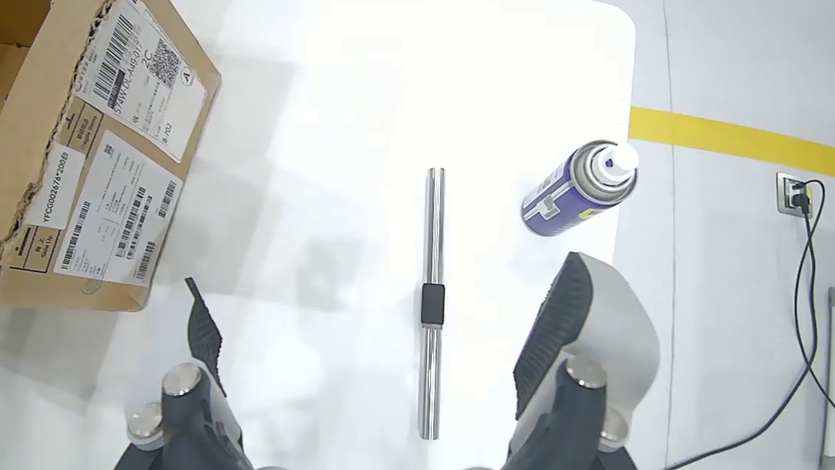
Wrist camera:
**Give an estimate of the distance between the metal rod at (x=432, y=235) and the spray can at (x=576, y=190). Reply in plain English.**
A straight line from the metal rod to the spray can would be 120 millimetres long.

